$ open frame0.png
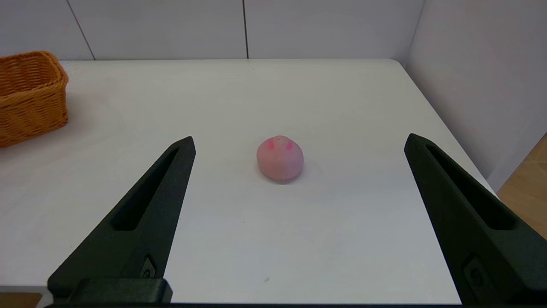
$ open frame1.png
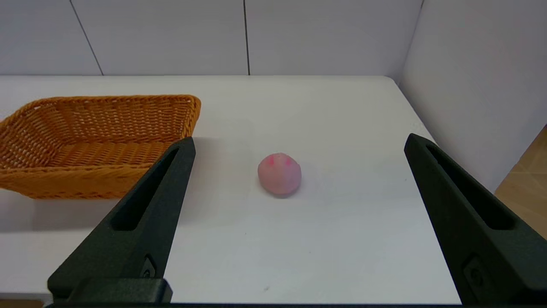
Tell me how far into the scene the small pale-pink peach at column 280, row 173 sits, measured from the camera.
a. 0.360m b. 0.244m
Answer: a
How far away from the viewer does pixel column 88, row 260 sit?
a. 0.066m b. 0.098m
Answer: a
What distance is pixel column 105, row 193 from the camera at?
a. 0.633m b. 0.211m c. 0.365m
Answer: c
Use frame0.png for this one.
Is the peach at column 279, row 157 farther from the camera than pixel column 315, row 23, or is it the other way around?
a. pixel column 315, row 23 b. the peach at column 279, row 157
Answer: a
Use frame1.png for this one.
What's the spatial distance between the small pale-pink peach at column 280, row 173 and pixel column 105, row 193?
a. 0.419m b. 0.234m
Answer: b
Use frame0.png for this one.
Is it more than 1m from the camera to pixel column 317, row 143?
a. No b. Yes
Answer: a
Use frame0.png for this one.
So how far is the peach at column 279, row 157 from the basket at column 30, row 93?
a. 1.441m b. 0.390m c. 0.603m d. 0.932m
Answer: b
